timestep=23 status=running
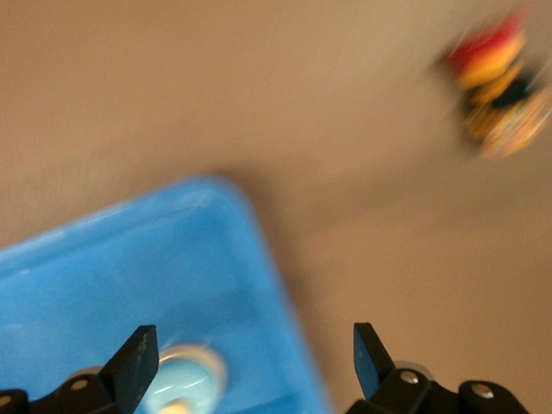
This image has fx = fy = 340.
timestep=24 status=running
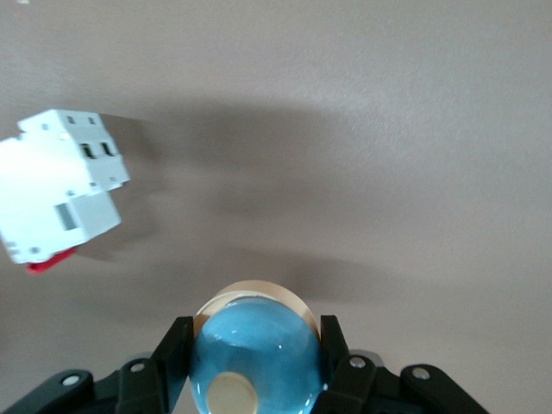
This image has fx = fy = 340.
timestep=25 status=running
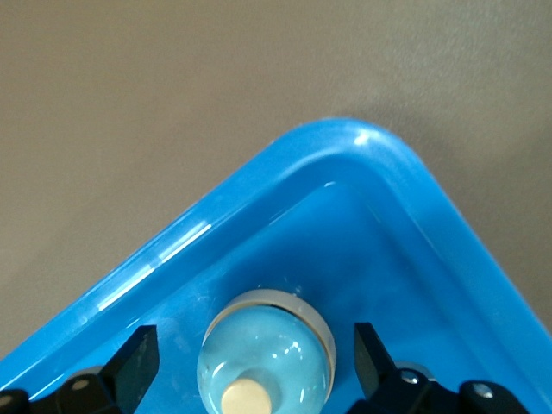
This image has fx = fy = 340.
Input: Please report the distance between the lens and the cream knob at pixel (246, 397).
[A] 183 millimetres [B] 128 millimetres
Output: [B] 128 millimetres
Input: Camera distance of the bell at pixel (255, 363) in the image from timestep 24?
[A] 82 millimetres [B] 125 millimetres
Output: [B] 125 millimetres
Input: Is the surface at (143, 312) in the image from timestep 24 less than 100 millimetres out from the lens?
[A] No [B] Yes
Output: [A] No
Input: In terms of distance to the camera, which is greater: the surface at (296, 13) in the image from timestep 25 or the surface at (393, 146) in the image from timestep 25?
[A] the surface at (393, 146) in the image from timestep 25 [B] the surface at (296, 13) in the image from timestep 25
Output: [B] the surface at (296, 13) in the image from timestep 25
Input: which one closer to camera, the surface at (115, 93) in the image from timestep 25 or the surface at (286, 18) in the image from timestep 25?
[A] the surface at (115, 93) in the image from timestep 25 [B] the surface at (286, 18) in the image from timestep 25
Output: [B] the surface at (286, 18) in the image from timestep 25
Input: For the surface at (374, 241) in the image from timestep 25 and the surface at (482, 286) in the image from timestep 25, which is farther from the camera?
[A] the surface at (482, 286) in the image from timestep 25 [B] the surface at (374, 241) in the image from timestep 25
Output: [B] the surface at (374, 241) in the image from timestep 25
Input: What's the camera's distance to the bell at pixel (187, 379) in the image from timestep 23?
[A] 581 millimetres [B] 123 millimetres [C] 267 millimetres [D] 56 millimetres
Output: [C] 267 millimetres
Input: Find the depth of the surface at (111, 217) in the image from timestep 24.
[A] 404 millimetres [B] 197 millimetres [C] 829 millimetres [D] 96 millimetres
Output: [B] 197 millimetres
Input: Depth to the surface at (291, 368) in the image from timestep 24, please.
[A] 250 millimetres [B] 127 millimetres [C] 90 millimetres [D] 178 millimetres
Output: [B] 127 millimetres
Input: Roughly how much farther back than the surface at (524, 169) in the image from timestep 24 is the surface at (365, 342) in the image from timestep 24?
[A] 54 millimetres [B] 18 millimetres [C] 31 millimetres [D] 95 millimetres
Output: [C] 31 millimetres
